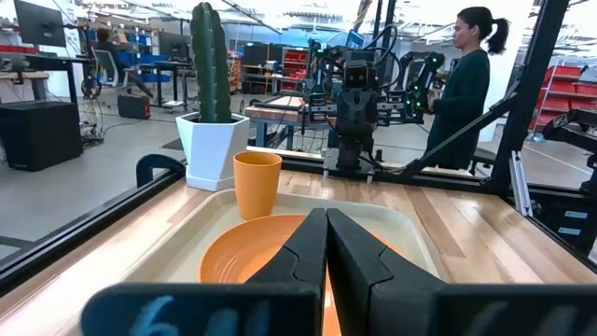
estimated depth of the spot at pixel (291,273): 6.1cm
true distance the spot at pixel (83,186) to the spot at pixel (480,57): 311.3cm
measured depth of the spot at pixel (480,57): 158.9cm
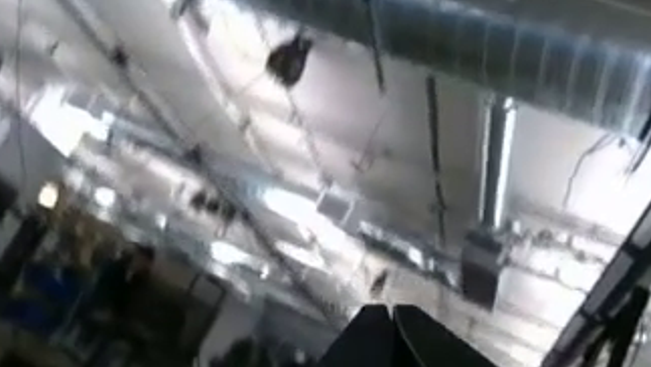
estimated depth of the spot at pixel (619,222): 341.8cm
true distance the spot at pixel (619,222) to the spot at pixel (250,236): 315.1cm
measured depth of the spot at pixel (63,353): 513.7cm
